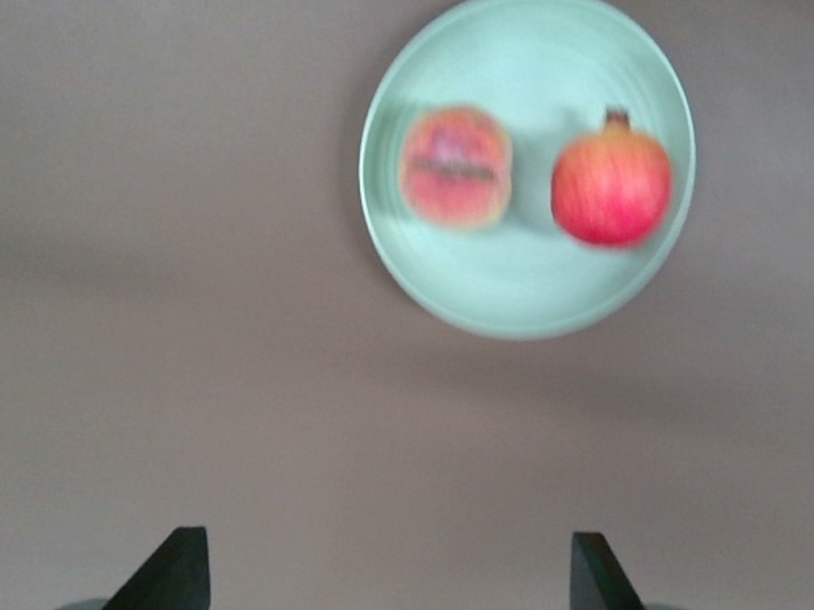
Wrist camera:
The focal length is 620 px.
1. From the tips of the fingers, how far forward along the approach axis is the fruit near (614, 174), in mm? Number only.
223
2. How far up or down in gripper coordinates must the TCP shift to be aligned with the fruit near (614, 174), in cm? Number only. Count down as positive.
-12.3
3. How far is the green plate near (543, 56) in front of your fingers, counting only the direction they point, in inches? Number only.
10.5
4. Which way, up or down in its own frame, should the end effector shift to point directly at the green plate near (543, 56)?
up
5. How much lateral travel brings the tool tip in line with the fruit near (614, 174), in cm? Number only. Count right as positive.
+12.1
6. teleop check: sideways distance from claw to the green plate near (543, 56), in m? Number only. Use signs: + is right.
+0.085
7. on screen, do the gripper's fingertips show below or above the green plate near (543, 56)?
below
